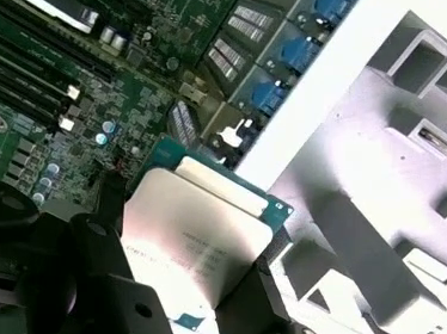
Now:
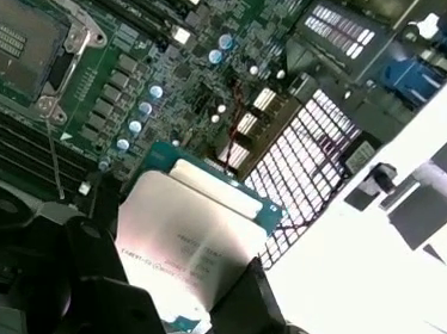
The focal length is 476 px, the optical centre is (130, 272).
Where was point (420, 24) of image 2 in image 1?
[220, 134]
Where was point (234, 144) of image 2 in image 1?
hidden
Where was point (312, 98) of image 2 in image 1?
hidden
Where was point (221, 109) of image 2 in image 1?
hidden
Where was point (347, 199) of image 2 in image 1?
hidden
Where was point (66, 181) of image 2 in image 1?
out of view
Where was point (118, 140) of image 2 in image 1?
hidden
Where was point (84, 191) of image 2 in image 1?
out of view
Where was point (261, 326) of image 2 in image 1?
on the gripper
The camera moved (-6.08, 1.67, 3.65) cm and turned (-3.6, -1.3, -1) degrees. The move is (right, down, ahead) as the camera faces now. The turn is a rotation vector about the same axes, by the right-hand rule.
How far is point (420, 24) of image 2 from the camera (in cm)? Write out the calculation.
Same point in image 1: (220, 134)
Lens distortion: too large to triangulate
Depth by eye ≈ 17.5 cm
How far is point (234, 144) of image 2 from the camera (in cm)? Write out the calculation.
Same point in image 1: hidden, so can't triangulate
Depth by eye ≈ 29.3 cm
